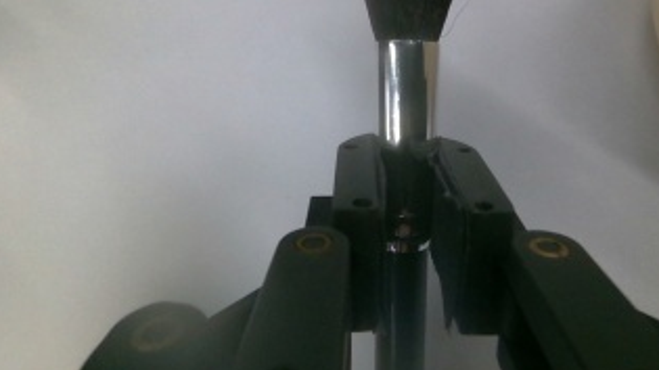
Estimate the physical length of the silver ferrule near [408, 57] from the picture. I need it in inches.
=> 0.7 in
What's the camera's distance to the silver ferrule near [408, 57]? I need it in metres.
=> 0.079 m
